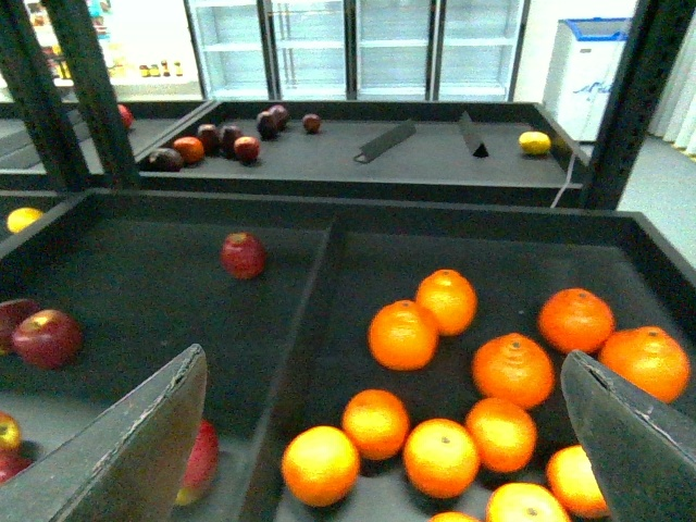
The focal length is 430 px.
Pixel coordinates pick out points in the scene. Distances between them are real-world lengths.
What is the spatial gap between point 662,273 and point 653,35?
1.284 ft

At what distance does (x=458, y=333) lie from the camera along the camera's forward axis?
65.6 cm

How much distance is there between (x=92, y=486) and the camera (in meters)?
0.06

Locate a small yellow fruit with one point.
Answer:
(24, 218)

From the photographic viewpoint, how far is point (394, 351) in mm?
582

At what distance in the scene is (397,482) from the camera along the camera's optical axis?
480 millimetres

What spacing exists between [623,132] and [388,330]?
618 millimetres

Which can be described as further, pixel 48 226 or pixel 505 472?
pixel 48 226

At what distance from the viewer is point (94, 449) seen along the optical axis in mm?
67

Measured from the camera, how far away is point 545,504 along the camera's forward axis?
1.303ft

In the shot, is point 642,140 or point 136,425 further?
point 642,140

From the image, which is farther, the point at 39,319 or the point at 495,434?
the point at 39,319

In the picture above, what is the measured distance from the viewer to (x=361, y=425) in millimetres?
489

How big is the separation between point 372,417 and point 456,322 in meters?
0.21

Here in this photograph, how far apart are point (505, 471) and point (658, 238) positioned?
0.58 metres

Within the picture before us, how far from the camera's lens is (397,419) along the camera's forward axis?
49.6 cm

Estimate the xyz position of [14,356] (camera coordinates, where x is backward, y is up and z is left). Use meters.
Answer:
(-0.665, -0.140, 0.517)

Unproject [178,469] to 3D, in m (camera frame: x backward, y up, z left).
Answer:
(-0.086, -0.041, 0.034)
